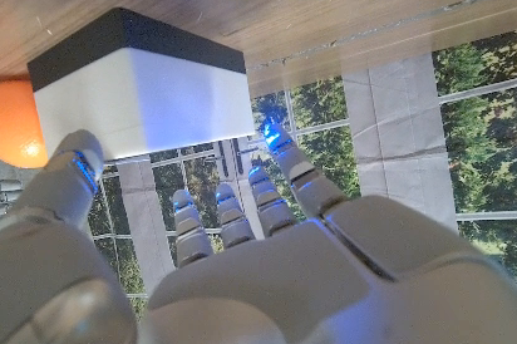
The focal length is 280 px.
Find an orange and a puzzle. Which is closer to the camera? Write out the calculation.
Orange: pixel (6, 122), depth ≈ 23.3 cm
Puzzle: pixel (144, 84), depth ≈ 18.0 cm
Depths: 18.0 < 23.3
Closer to the camera: puzzle
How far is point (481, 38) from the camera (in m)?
0.45
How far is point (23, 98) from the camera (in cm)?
23.8
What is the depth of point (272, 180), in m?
0.67
